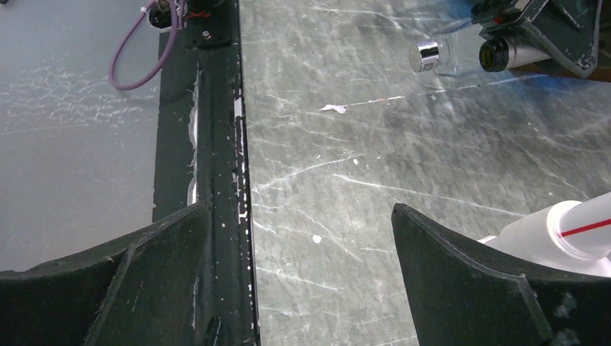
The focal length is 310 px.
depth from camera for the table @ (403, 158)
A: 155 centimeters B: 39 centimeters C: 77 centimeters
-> B
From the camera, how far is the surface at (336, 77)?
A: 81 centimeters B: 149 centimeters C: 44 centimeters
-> C
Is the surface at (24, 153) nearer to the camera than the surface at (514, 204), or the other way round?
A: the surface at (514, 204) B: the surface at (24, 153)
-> A
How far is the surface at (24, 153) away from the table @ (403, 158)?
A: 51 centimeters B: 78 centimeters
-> A
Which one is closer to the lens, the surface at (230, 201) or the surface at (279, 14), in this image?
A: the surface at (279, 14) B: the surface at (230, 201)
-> B
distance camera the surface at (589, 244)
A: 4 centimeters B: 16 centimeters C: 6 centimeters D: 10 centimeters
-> B
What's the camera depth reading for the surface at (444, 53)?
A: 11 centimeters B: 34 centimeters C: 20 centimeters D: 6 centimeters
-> B
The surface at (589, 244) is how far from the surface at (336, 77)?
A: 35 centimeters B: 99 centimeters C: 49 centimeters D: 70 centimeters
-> A
